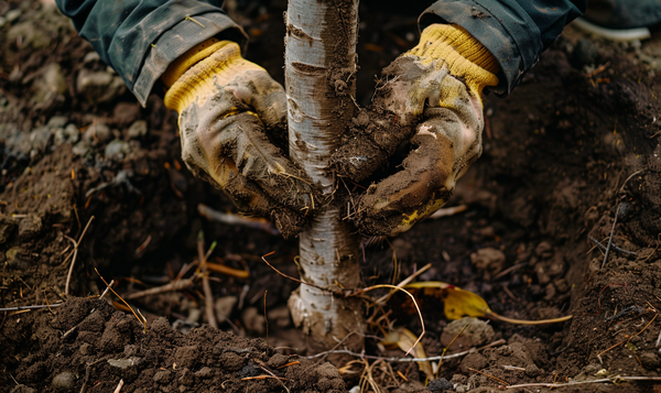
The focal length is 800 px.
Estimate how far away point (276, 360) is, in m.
0.717
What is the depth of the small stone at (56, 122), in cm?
91.6
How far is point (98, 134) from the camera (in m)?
0.915
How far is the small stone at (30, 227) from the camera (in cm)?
79.1
